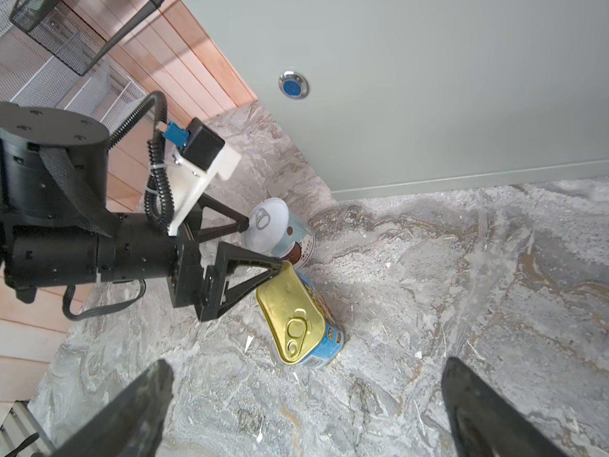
[request] Which side would I find the plain white lid at (260, 240) on relative to my fingers, left or right? Reply in plain English.
[reply] To grasp the plain white lid at (260, 240), the jaws have to slide left.
[request] How far is it, along the gripper's heading, from the fingertips to the plain white lid at (260, 240)? Round it. Reply in plain English.
[reply] Along the tool axis, the plain white lid at (260, 240) sits beyond the tool tip by 24 centimetres.
[request] Check the distance from my fingertips to the yellow tin at (305, 330). Round it. Reply in plain English.
[reply] The gap between the jaw tips and the yellow tin at (305, 330) is about 18 centimetres.
